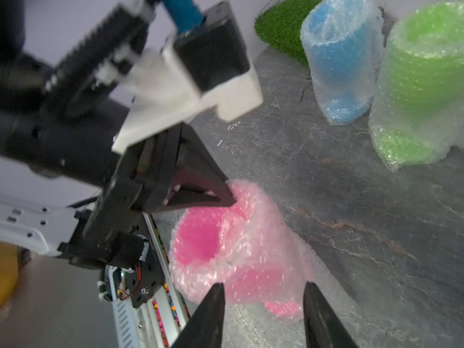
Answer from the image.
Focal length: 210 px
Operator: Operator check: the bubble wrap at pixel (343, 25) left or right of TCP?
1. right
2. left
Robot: 1
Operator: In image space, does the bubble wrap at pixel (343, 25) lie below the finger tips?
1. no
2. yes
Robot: 1
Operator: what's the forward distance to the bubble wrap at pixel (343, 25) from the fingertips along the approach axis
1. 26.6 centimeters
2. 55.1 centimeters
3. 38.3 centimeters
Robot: 1
